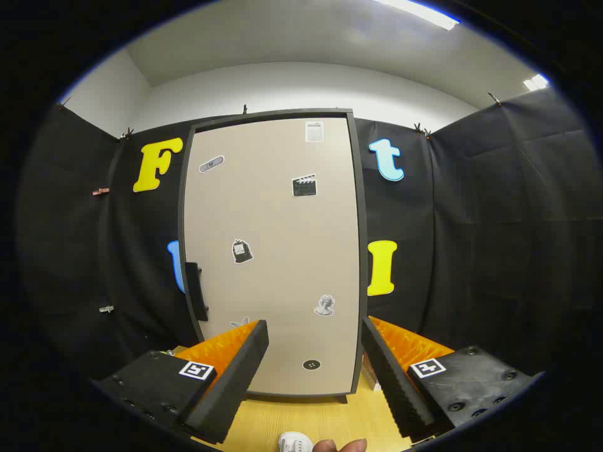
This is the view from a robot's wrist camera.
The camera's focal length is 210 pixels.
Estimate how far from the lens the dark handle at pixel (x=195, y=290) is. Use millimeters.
398 mm
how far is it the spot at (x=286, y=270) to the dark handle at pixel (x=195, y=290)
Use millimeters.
221 mm
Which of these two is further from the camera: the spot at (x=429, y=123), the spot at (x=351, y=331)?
The spot at (x=429, y=123)
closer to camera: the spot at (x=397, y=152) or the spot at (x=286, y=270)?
The spot at (x=286, y=270)
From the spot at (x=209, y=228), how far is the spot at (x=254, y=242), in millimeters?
104 mm
